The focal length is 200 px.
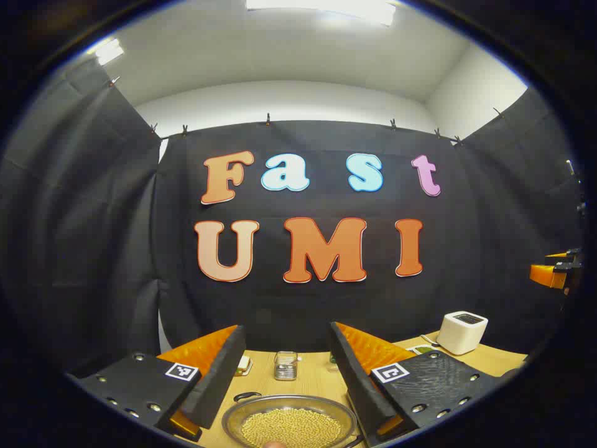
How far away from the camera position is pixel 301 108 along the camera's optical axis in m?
1.26

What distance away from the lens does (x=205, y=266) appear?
0.81m

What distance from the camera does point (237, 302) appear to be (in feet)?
2.59

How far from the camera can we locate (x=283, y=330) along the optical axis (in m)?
0.77

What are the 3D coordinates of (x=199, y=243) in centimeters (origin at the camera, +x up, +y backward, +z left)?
(-10.2, -82.7, 45.3)

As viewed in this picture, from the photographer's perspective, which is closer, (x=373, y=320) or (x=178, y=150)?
(x=373, y=320)

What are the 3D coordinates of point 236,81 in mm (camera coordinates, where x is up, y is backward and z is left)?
(1455, -1279, 520)

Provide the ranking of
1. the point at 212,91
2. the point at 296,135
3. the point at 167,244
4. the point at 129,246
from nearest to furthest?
the point at 129,246 → the point at 167,244 → the point at 296,135 → the point at 212,91

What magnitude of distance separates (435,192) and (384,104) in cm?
105.8

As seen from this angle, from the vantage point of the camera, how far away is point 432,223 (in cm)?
85.0

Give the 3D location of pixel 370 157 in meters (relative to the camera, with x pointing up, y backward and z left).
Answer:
(0.390, -0.927, -0.378)

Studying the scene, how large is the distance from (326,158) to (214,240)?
0.69m

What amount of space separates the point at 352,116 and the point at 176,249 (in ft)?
5.01

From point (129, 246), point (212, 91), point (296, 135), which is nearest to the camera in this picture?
point (129, 246)

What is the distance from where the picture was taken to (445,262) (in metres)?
0.79

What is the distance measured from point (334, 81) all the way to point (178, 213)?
1.79m

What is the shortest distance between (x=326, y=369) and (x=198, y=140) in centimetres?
140.0

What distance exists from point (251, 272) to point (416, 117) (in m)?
1.87

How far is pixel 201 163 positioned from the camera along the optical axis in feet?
3.04

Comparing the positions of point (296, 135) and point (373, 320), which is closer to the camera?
point (373, 320)

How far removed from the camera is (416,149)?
0.96 m

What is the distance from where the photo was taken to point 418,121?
1257mm
